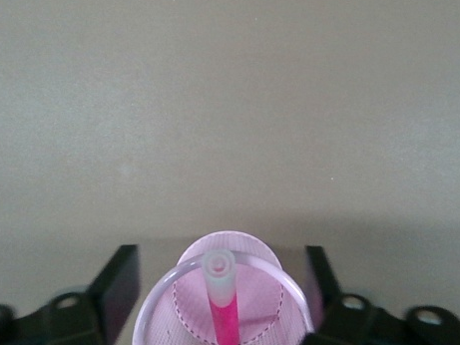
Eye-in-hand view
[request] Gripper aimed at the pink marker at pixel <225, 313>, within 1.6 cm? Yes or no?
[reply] No
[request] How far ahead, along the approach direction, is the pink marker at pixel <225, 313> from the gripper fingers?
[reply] Approximately 38 mm.
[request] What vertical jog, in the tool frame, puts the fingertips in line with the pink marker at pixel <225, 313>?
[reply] 38 mm down.
